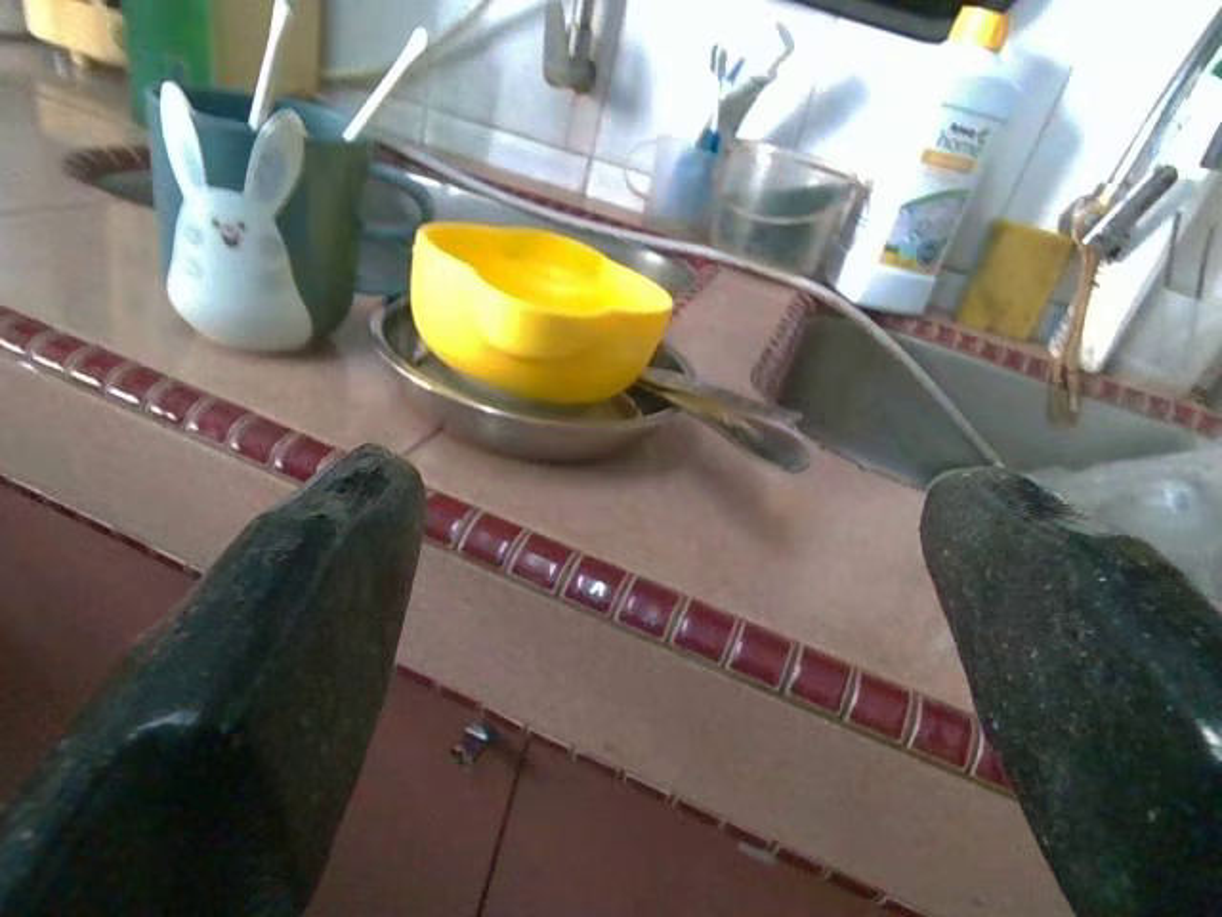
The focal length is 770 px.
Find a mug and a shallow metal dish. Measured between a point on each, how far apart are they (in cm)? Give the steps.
Mug: at (270, 295), depth ~ 30.8 cm
Shallow metal dish: at (506, 425), depth ~ 28.6 cm
Offset across the image ~ 11.2 cm
Depth offset = 30.8 - 28.6 = 2.2 cm
Distance = sqrt(offset across the image**2 + depth offset**2) = sqrt(11.2**2 + 2.2**2) = 11.4 cm
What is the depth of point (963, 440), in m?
0.668
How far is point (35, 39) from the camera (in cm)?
80.8
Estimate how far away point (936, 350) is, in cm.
65.1
